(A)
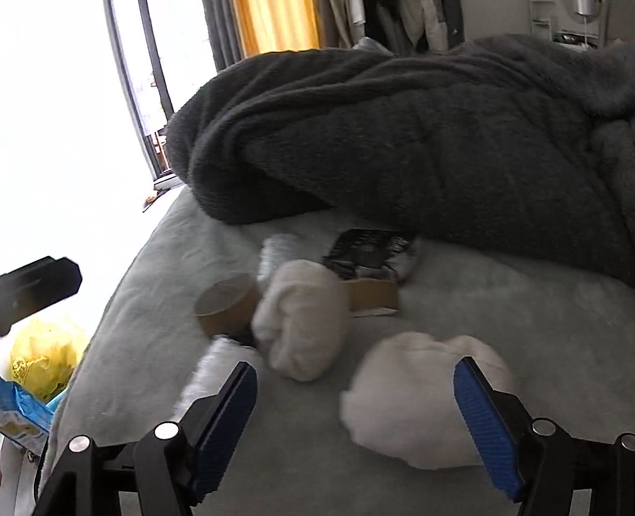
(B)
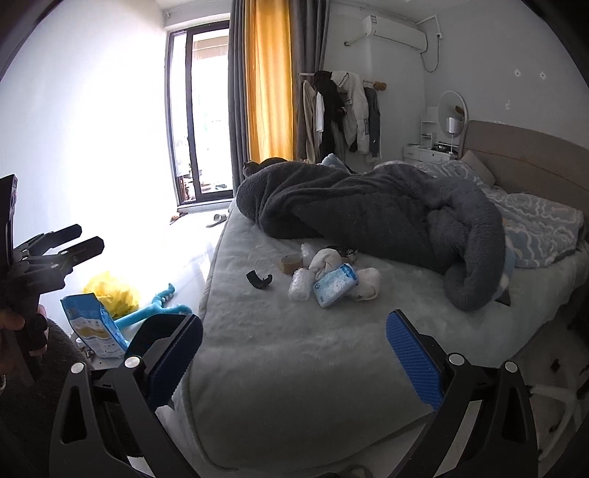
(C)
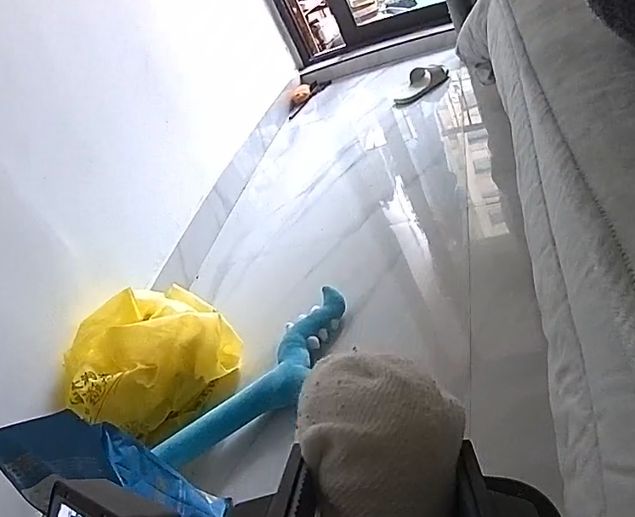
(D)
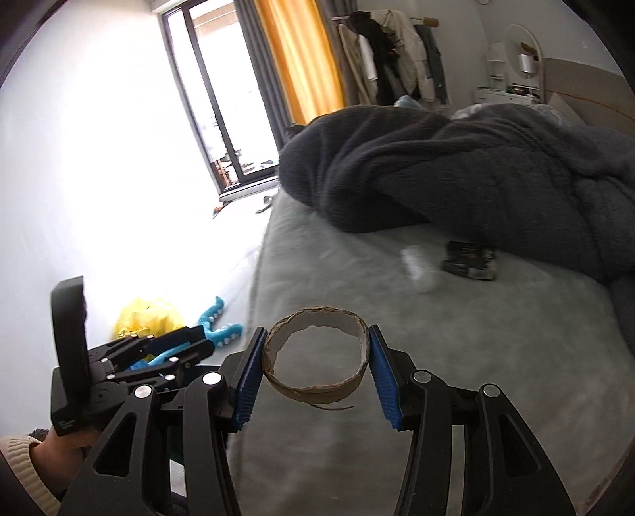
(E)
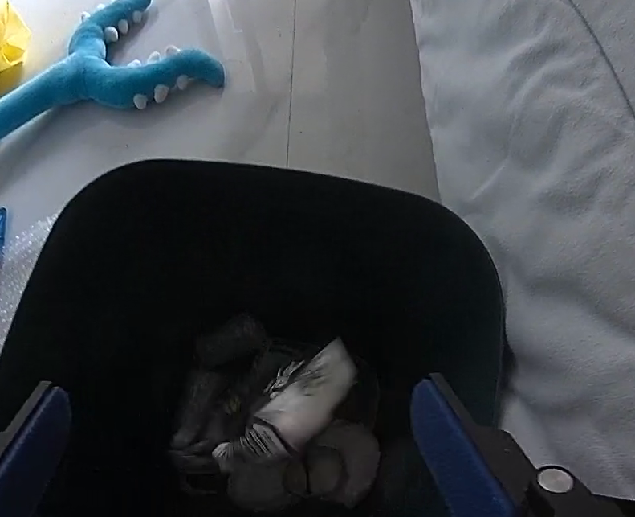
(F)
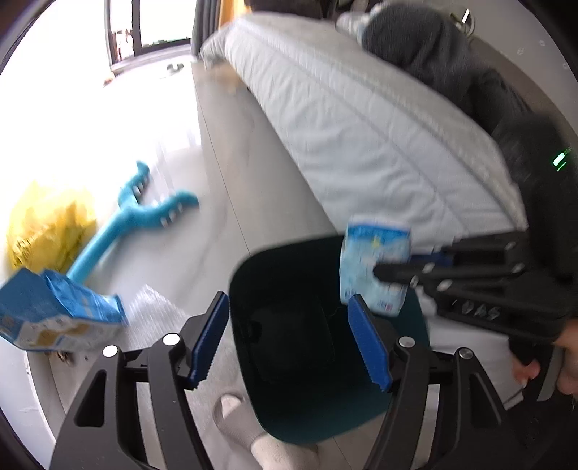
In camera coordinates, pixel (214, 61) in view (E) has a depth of 60.2 cm.
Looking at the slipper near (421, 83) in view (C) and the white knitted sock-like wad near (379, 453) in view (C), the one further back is the slipper.
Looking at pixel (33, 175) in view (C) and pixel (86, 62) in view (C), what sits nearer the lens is pixel (33, 175) in view (C).
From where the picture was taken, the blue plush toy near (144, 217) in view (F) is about 48.5 cm away.
